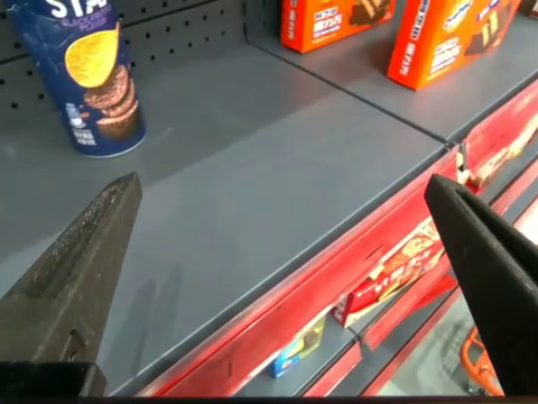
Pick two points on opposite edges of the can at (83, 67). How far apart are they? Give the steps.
Physical size ≈ 6.8 cm
Endpoints: (46, 85), (125, 48)
Size in the image = √((125 − 46)² + (85 − 48)²) = 87 px
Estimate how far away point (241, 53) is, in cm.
45.4
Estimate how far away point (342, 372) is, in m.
0.598
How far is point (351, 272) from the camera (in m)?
0.267
